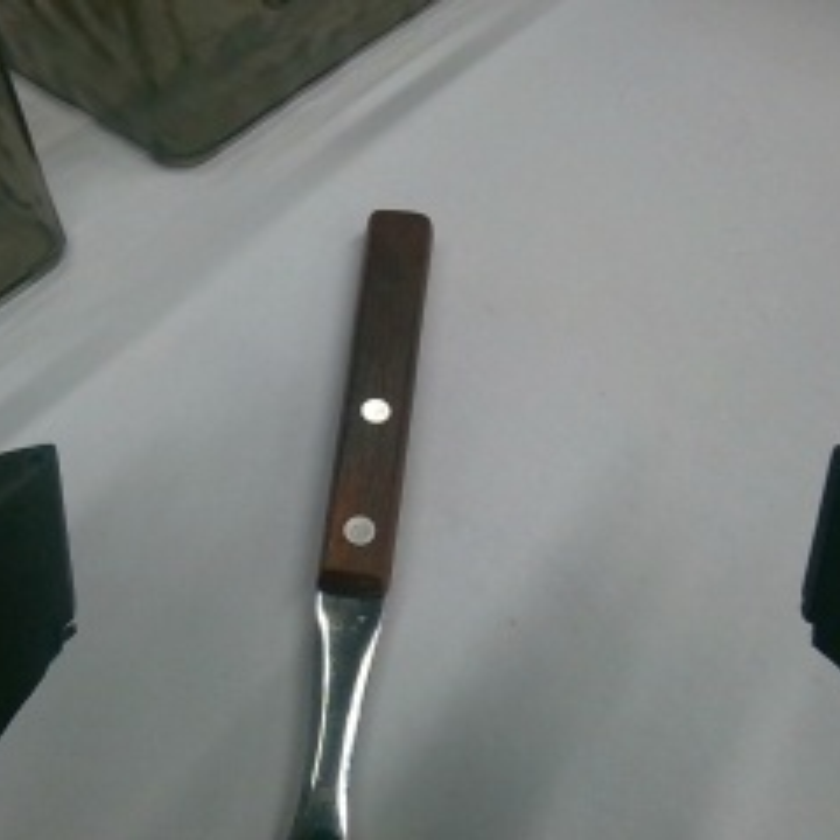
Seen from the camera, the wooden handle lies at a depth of 18.3 cm.
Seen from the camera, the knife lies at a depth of 13.8 cm.
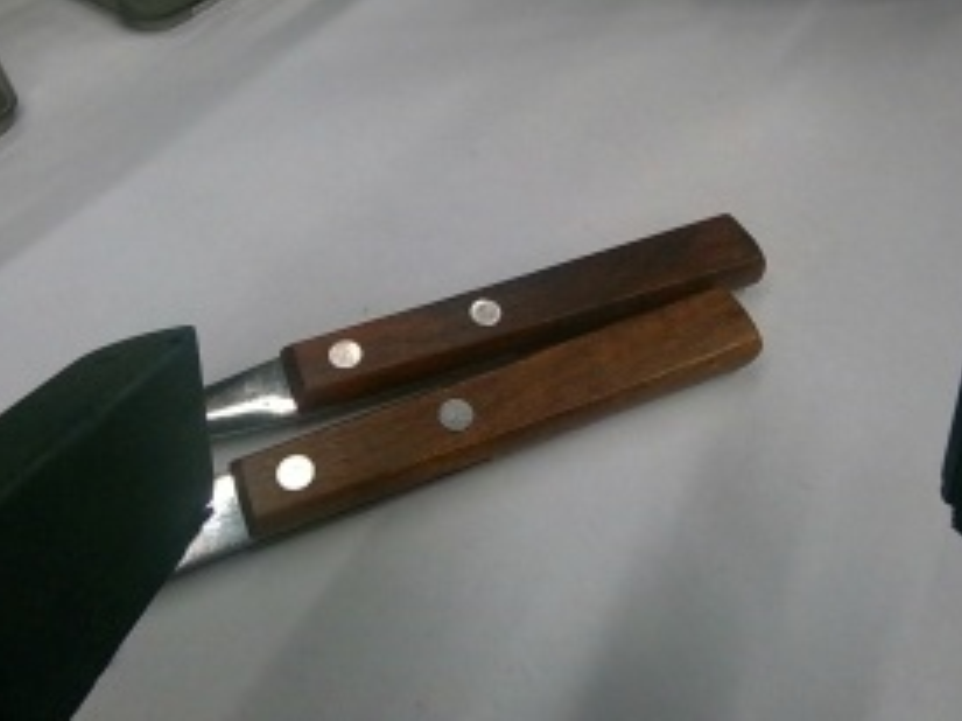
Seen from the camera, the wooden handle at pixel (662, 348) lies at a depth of 14.3 cm.
